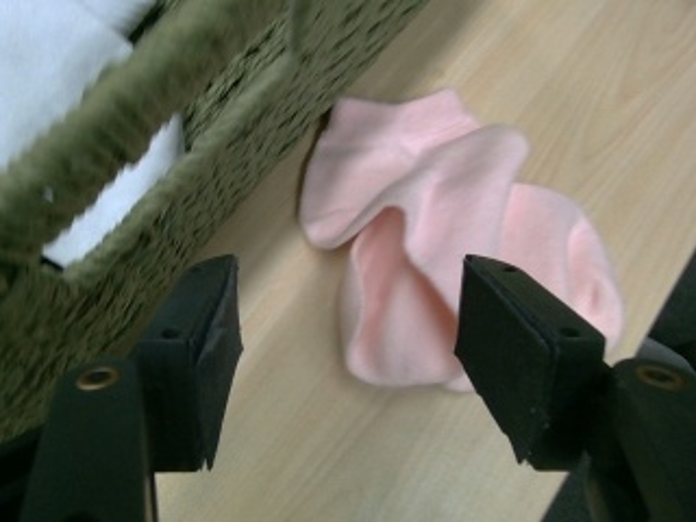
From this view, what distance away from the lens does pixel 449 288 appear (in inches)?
6.60

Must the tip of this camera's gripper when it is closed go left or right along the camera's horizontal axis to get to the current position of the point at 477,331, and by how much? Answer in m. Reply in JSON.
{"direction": "right", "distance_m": 0.027}

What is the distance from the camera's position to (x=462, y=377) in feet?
0.656

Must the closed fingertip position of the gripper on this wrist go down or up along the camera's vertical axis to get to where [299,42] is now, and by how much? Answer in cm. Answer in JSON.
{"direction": "up", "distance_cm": 6.4}

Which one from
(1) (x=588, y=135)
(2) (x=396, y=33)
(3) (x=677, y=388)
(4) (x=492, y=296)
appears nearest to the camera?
(3) (x=677, y=388)

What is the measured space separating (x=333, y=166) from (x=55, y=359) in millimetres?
129

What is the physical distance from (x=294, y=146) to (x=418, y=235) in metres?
0.066

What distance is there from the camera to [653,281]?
23.8cm

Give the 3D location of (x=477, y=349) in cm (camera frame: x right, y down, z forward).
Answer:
(2.6, 1.8, 9.7)

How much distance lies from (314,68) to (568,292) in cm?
13.6

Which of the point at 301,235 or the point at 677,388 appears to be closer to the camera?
the point at 677,388

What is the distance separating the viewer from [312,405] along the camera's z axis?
0.611 ft

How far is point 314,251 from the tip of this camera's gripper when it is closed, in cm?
8.5

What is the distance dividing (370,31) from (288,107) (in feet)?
0.170

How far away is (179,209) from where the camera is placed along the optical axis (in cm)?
12.9

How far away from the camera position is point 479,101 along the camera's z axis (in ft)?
0.756

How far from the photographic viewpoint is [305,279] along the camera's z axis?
0.194 metres

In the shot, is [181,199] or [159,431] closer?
[159,431]

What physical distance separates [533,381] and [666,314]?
1.187 ft

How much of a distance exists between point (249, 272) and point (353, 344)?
5.1 centimetres

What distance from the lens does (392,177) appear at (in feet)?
0.692

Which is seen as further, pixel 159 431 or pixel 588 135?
pixel 588 135

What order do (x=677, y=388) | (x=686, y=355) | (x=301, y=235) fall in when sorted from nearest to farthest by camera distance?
(x=677, y=388), (x=301, y=235), (x=686, y=355)

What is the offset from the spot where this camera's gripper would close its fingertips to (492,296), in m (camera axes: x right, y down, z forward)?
(0.028, -0.001, -0.023)

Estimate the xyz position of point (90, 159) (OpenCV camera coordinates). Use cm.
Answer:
(-4.1, -1.6, 7.1)

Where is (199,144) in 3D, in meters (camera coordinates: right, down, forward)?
(-0.038, -0.030, 0.118)

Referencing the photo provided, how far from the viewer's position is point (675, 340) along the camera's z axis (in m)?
0.383
